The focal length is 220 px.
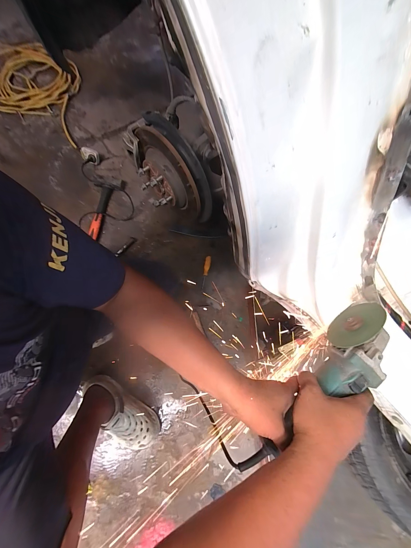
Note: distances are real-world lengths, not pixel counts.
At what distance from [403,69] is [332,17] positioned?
0.086 meters

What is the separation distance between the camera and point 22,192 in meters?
0.225

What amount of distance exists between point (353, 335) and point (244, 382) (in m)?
0.187

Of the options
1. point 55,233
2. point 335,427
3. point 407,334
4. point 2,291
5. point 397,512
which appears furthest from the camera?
point 397,512

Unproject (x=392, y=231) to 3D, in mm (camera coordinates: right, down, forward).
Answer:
(348, -79, 404)

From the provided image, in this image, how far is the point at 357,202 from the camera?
0.950ft

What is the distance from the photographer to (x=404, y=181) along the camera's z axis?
31.7 cm

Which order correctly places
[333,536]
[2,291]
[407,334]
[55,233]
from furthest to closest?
1. [333,536]
2. [407,334]
3. [55,233]
4. [2,291]

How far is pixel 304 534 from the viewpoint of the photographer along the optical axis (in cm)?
67.8

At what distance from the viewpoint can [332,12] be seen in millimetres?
174

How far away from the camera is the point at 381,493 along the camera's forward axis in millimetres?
623

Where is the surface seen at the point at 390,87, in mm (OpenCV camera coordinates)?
(177, -179, 208)

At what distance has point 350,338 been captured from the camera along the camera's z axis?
34.2cm

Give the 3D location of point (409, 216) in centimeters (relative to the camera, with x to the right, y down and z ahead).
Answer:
(35.7, -10.1, 38.0)

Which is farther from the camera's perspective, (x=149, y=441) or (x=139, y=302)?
(x=149, y=441)

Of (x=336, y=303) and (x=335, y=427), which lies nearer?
(x=335, y=427)

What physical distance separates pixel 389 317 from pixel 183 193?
56.5 centimetres

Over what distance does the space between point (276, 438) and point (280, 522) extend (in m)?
0.087

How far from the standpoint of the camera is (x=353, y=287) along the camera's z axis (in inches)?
15.34

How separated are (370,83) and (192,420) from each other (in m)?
0.929

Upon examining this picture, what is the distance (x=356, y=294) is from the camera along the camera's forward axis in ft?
1.301

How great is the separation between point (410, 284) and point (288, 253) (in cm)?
28.3

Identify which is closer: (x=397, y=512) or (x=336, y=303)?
(x=336, y=303)
